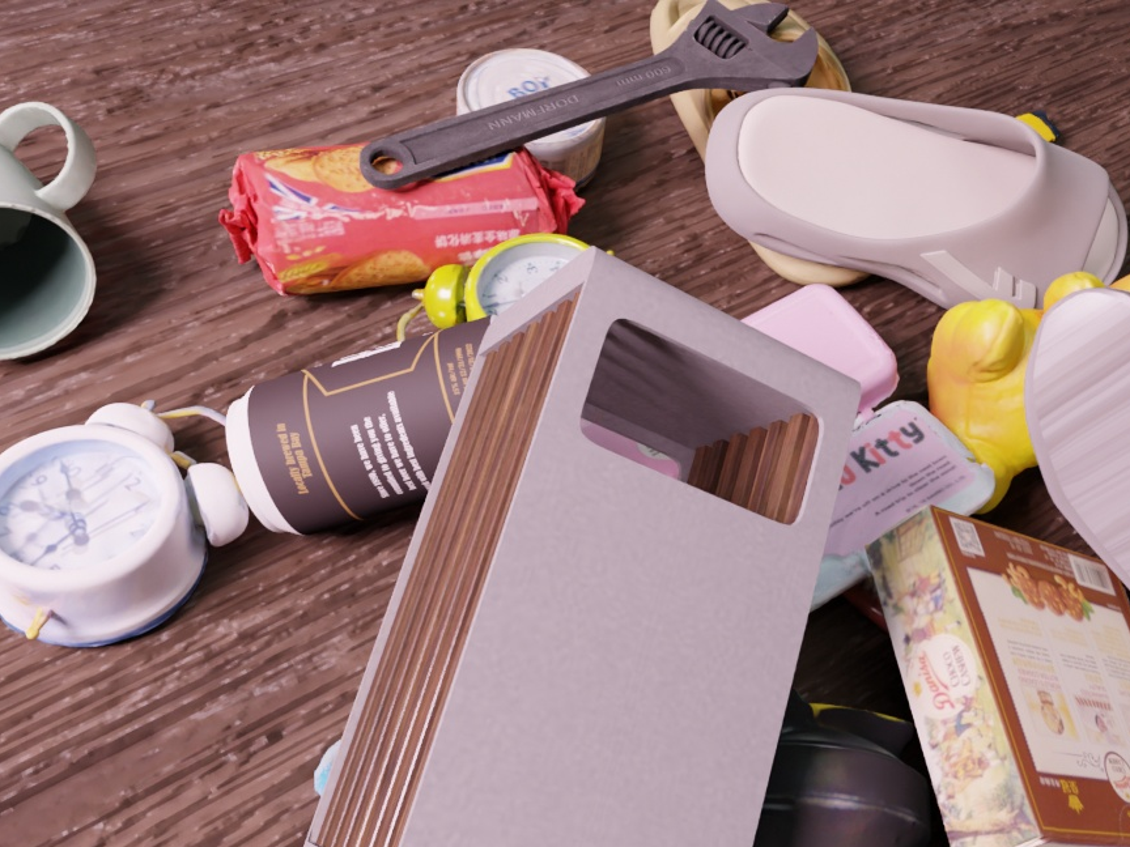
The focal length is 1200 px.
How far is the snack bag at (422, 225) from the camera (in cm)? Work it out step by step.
Edges: (220, 223), (584, 204)
Real span ~ 18.9 cm
Span in the image = sqrt((584 - 220)**2 + (223 - 204)**2) = 364 px
Distance from the camera = focal length * real span / span in the image = 1200 * 18.9 / 364 = 62.3 cm
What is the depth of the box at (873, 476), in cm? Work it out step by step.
Edges: (787, 296), (970, 514)
Real span ~ 13.6 cm
Span in the image = sqrt((970 - 787)**2 + (514 - 296)**2) = 285 px
Distance from the camera = focal length * real span / span in the image = 1200 * 13.6 / 285 = 57.3 cm
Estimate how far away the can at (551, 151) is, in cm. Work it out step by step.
Edges: (461, 74), (600, 159)
Real span ~ 9.5 cm
Span in the image = sqrt((600 - 461)**2 + (159 - 74)**2) = 163 px
Distance from the camera = focal length * real span / span in the image = 1200 * 9.5 / 163 = 69.9 cm
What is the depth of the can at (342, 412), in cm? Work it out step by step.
Edges: (226, 435), (474, 363)
Real span ~ 11.5 cm
Span in the image = sqrt((474 - 226)**2 + (435 - 363)**2) = 258 px
Distance from the camera = focal length * real span / span in the image = 1200 * 11.5 / 258 = 53.5 cm
